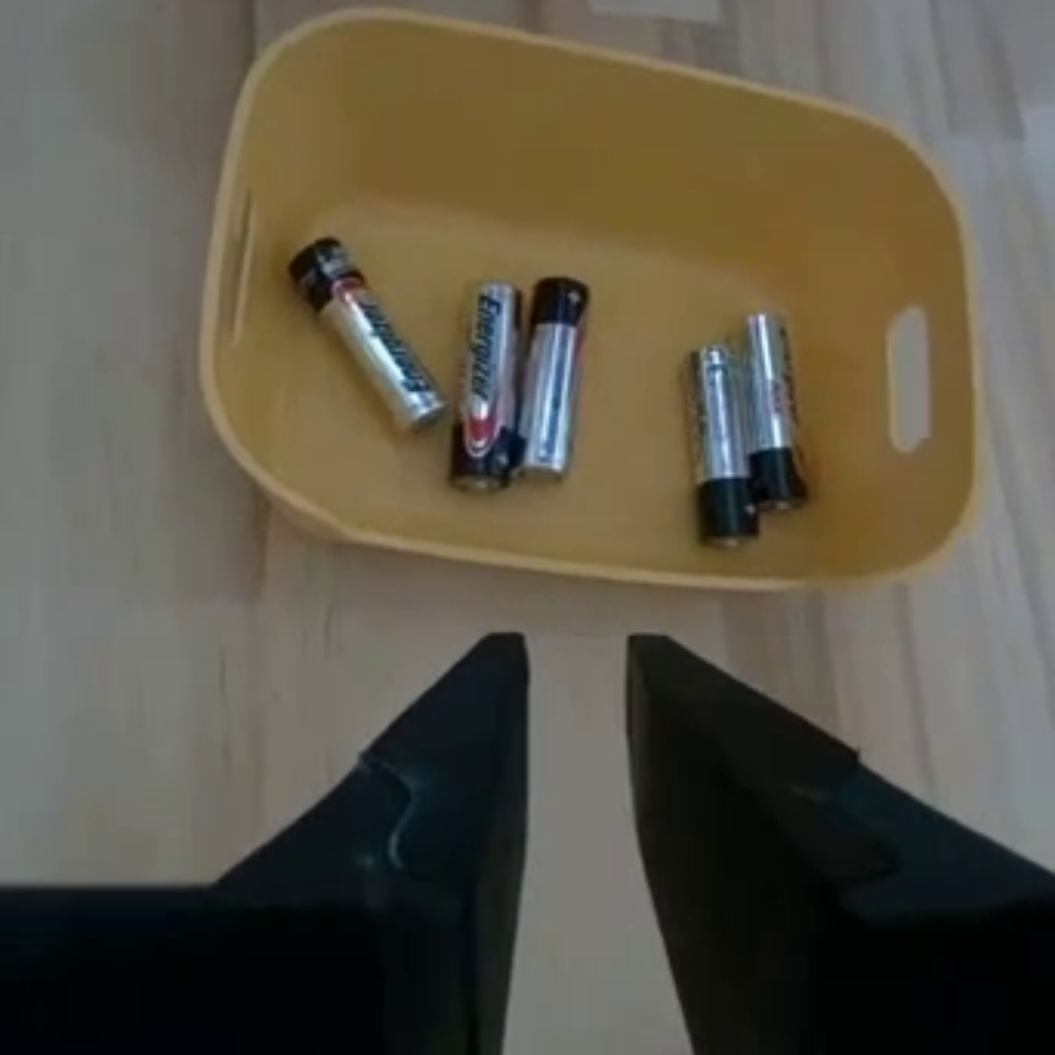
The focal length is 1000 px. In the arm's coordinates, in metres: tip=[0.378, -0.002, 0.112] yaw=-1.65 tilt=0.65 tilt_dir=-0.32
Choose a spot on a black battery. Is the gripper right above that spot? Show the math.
Black battery: at (485, 442)
Where the gripper would land: (420, 733)
Gap right in the picture ≈ 0.012 m
Gap up in the picture ≈ 0.065 m
Picture right, in the arm's axes = (cos(yaw), sin(yaw)) = (cos(-1.65), sin(-1.65)) = (-0.079, -0.997)
Picture up, in the arm's axes = (-sin(yaw), cos(yaw)) = (0.997, -0.079)
Move = gap right × picture right + gap up × picture up = 0.012 × (-0.079, -0.997) + 0.065 × (0.997, -0.079) = (0.064, -0.017) m
Target = tip + move = (0.378, -0.002) + (0.064, -0.017) = (0.442, -0.019) m
Length of the move = √(0.064² + (-0.017)²) = 0.066 m
Lined up (within 0.02 m)? 0.066 ≥ 0.02, so no
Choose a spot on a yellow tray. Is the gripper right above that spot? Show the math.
Yellow tray: at (501, 155)
Where the gripper would land: (420, 733)
Gap right in the picture ≈ 0.013 m
Gap up in the picture ≈ 0.131 m
Picture right, in the arm's axes = (cos(yaw), sin(yaw)) = (cos(-1.65), sin(-1.65)) = (-0.079, -0.997)
Picture up, in the arm's axes = (-sin(yaw), cos(yaw)) = (0.997, -0.079)
Move = gap right × picture right + gap up × picture up = 0.013 × (-0.079, -0.997) + 0.131 × (0.997, -0.079) = (0.130, -0.023) m
Target = tip + move = (0.378, -0.002) + (0.130, -0.023) = (0.508, -0.025) m
Length of the move = √(0.130² + (-0.023)²) = 0.132 m
Lined up (within 0.02 m)? 0.132 ≥ 0.02, so no
